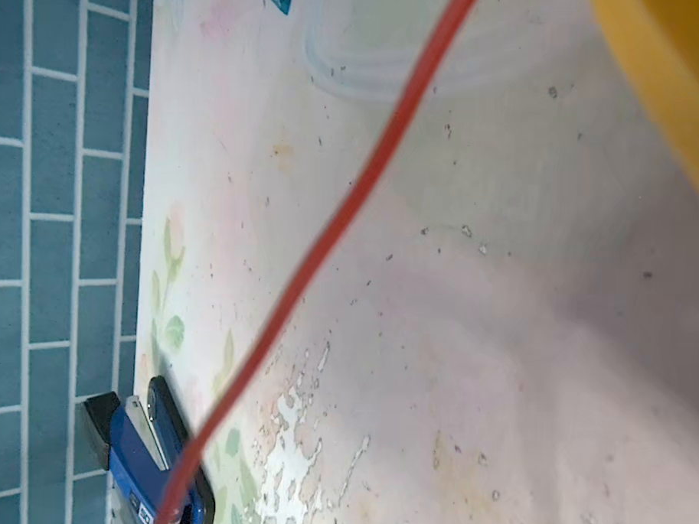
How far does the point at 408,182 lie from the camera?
0.20 metres

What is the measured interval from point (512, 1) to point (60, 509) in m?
0.69

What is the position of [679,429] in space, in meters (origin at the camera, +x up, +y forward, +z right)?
(-0.037, 0.110, 0.077)

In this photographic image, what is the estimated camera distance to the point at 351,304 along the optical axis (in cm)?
22.6

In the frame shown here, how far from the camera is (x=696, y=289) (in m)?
0.11

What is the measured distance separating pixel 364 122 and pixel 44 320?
1.592 ft

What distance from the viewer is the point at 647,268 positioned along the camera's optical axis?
11.8 cm

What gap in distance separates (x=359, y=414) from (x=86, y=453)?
0.53 m

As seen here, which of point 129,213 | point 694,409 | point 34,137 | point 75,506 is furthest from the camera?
point 75,506

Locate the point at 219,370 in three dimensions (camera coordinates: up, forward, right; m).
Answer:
(-0.070, 0.364, -0.085)

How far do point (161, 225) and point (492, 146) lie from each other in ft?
1.25

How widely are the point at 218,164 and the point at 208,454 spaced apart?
7.53 inches

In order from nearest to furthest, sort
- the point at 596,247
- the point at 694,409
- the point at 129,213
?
the point at 694,409 < the point at 596,247 < the point at 129,213

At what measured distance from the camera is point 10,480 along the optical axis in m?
0.59

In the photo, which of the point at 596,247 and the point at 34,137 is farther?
the point at 34,137

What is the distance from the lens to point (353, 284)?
0.23m

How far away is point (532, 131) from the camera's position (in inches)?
5.77

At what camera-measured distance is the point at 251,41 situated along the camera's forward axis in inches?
12.52

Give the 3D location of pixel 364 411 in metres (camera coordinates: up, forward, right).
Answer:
(-0.060, 0.218, 0.008)

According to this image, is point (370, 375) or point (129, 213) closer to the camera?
point (370, 375)

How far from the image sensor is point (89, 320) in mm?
596

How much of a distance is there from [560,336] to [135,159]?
0.54 meters

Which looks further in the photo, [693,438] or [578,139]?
[578,139]
